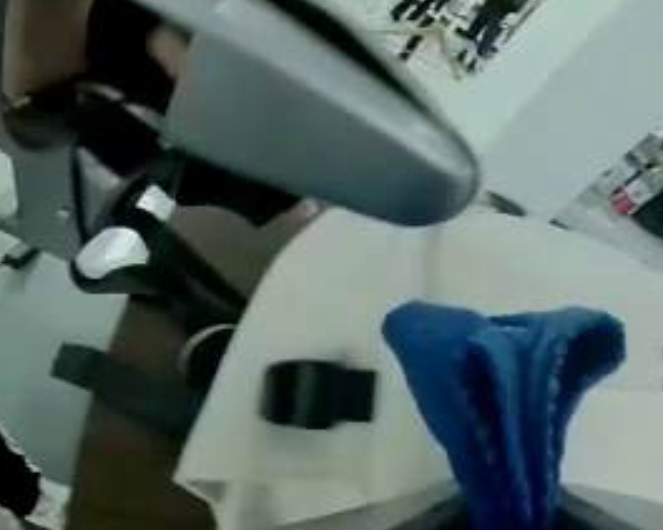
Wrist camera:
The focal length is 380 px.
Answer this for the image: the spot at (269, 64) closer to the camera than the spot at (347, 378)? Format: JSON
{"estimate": true}
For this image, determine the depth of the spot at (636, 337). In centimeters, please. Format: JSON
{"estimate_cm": 17.9}
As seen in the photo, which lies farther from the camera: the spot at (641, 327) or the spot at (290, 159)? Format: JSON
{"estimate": "spot at (641, 327)"}
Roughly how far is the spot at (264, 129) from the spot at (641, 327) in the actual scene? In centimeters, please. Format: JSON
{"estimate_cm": 23.9}
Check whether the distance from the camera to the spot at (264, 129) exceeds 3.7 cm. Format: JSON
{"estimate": true}
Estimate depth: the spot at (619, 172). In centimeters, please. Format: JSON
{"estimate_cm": 66.0}
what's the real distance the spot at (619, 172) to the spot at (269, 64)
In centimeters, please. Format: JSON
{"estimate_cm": 87.4}
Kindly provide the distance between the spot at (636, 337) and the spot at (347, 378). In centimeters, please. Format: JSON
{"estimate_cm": 17.9}
